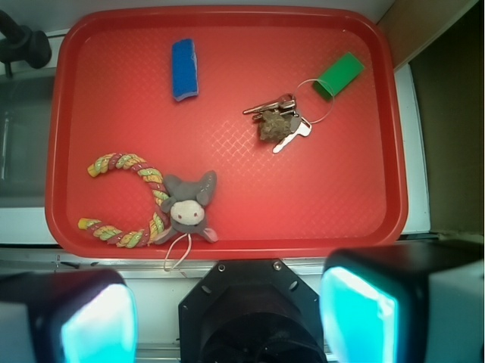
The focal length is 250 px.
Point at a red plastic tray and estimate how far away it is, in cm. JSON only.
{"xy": [329, 193], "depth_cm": 29.4}
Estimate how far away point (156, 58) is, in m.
0.30
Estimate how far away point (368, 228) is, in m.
0.29
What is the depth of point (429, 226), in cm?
31.0
